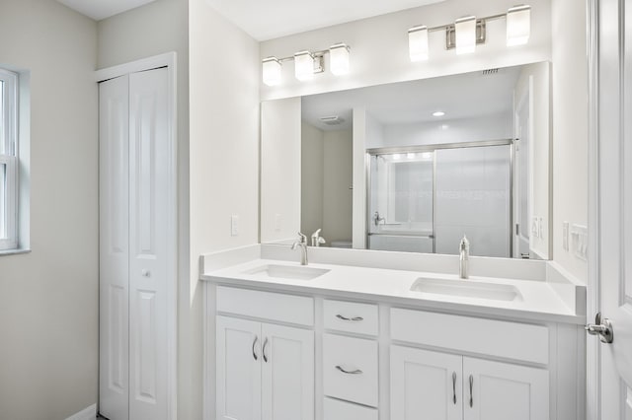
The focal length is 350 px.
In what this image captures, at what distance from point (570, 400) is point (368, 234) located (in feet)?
4.00

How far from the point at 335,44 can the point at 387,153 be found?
2.48ft

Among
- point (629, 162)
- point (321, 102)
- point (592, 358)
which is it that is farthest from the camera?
point (321, 102)

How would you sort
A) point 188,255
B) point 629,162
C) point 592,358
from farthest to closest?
point 188,255 > point 592,358 > point 629,162

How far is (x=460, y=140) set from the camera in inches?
77.8

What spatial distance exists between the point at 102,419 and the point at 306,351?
4.92ft

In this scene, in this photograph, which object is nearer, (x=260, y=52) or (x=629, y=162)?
(x=629, y=162)

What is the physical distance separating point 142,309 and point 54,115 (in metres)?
1.20

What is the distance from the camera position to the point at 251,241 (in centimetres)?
239

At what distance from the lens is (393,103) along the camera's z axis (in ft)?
6.96

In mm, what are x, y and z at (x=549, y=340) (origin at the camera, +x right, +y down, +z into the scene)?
(865, 485, 1295)

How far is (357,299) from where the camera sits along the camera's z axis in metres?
1.59

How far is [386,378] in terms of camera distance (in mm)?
1526

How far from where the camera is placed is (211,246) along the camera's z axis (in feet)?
6.65

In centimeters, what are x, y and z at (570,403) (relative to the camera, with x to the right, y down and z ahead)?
(93, 71, 127)

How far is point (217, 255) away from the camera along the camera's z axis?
2.04m

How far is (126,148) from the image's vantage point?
2076 millimetres

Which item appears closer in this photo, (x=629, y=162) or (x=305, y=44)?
(x=629, y=162)

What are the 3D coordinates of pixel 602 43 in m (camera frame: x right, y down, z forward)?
(0.86, -0.50, 1.05)

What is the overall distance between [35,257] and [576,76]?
269 cm

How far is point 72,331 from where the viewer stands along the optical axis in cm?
205

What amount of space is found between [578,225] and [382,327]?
87 centimetres
